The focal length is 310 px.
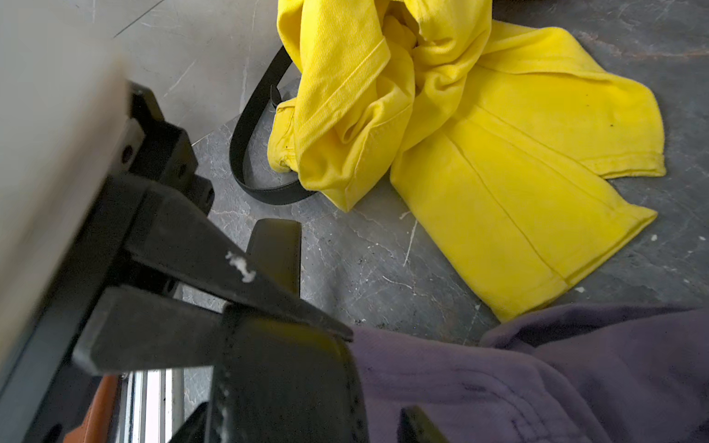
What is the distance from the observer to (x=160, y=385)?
13.36 inches

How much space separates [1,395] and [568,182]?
390 millimetres

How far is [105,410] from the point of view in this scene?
324 mm

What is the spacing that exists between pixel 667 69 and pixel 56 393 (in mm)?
510

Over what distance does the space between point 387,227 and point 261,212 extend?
18.3cm

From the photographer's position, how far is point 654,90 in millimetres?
352

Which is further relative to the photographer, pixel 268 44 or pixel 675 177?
pixel 268 44

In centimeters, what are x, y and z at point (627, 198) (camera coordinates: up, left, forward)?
(1.7, -23.4, 30.9)

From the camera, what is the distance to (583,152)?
335mm

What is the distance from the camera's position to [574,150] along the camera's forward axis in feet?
1.11

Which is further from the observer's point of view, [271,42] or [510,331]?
[271,42]

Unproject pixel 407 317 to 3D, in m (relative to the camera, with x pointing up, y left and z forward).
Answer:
(-0.088, -0.048, 0.306)

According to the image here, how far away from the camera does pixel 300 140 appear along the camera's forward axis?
0.30 meters

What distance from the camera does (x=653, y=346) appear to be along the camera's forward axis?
0.750 ft

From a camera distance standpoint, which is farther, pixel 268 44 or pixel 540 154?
pixel 268 44

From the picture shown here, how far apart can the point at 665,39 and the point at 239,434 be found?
509 millimetres

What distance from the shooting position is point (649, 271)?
27.6 cm
